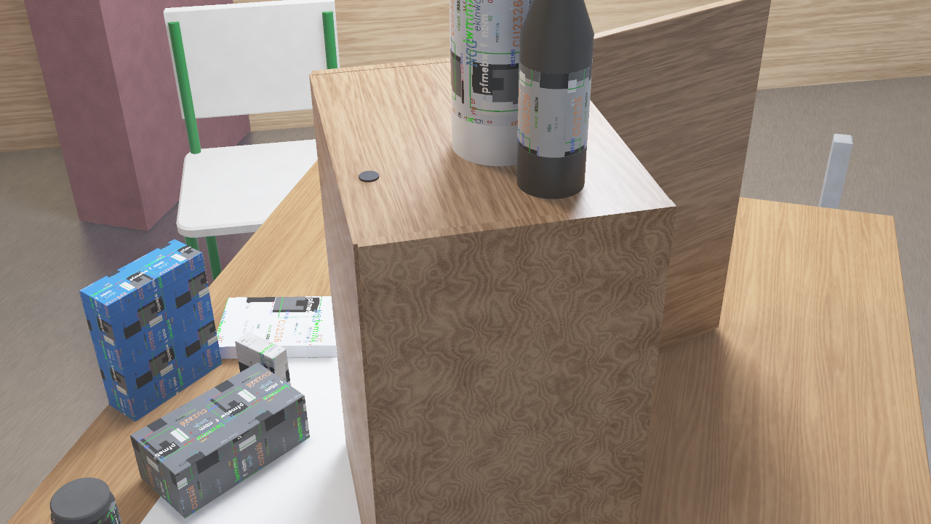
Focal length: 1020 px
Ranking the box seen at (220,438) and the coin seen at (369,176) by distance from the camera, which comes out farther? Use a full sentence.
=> Of the box seen at (220,438) and the coin seen at (369,176), the one with the larger depth is the box.
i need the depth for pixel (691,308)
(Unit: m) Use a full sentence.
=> The depth of pixel (691,308) is 1.5 m.
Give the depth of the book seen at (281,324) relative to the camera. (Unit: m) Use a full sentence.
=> The book seen at (281,324) is at a depth of 1.6 m.
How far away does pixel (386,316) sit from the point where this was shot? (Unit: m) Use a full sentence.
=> The photo places pixel (386,316) at a depth of 0.9 m.
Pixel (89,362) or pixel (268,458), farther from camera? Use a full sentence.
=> Between pixel (89,362) and pixel (268,458), the object deeper in the scene is pixel (89,362).
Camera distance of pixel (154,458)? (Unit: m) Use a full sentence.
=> The camera sees pixel (154,458) at a depth of 1.3 m.
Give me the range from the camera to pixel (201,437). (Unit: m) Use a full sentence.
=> Pixel (201,437) sits 1.3 m from the camera.
